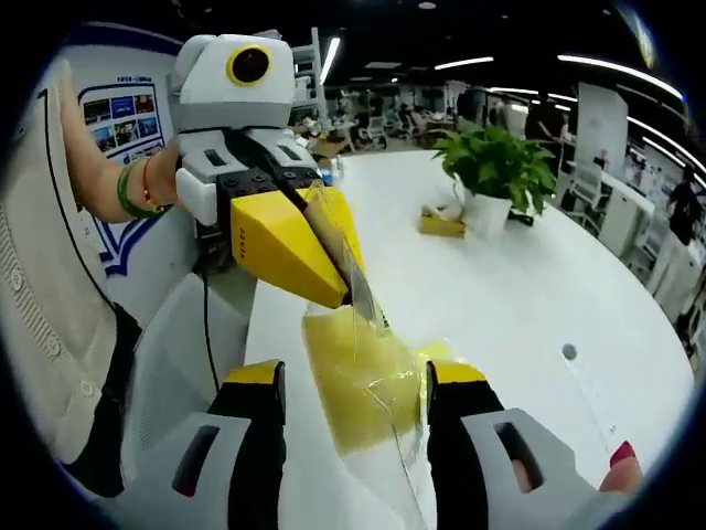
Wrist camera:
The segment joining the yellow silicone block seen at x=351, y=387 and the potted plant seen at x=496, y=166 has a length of 23.2 inches.
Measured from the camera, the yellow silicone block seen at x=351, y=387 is 3.0 inches away.
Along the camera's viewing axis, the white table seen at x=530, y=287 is 16.8 inches out.
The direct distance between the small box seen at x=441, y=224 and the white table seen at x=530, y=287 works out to 11.5 inches.
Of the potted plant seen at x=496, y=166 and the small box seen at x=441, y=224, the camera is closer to the potted plant.
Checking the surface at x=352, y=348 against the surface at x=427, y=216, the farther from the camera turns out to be the surface at x=427, y=216.
